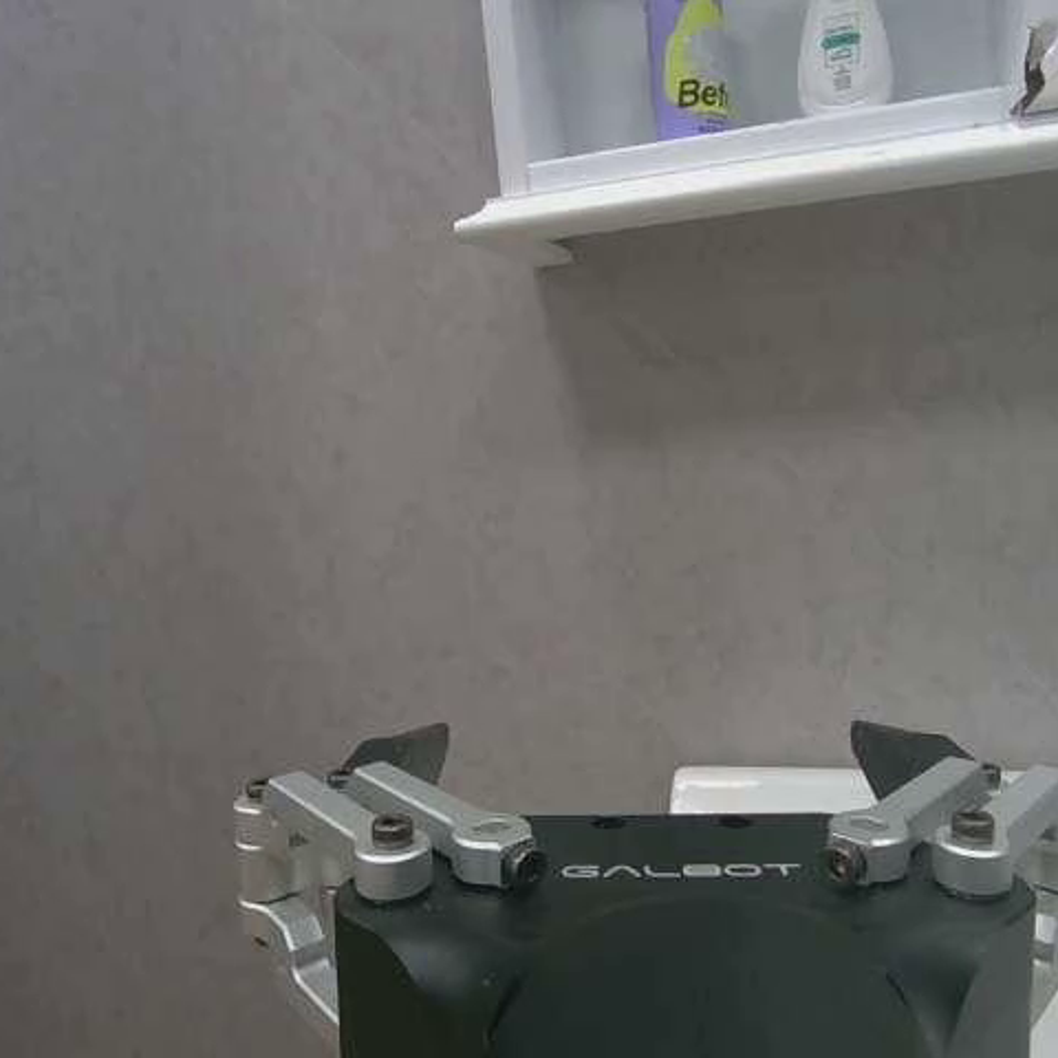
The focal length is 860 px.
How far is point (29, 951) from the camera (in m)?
0.845
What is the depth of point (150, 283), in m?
0.678
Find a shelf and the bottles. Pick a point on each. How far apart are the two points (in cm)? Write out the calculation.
Shelf: at (781, 166), depth ≈ 43.8 cm
Bottles: at (691, 40), depth ≈ 48.1 cm
Offset across the image ≈ 9.9 cm
Depth offset = 48.1 − 43.8 = 4.3 cm
Distance = √(offset across the image² + depth offset²) = √(9.9² + 4.3²) = 10.8 cm
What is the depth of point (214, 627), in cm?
72.0
